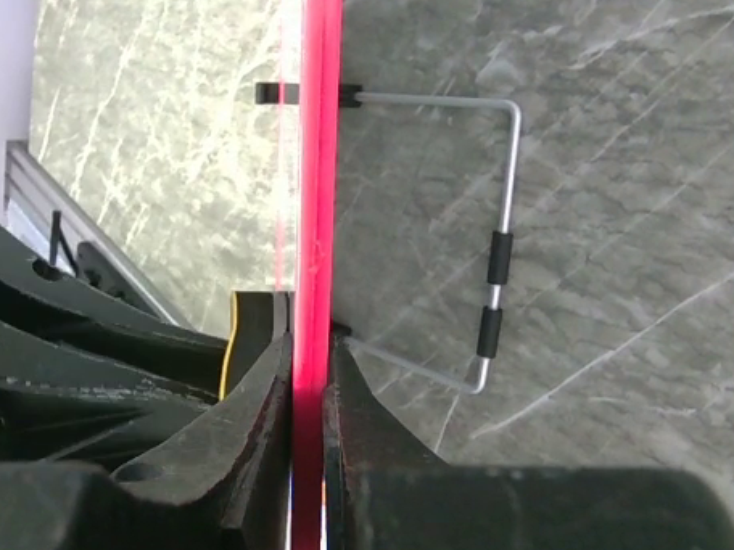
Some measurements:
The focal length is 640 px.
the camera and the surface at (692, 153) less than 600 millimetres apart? yep
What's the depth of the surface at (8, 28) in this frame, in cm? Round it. It's about 65 centimetres away.
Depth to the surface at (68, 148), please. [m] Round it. Maybe 0.63 metres.
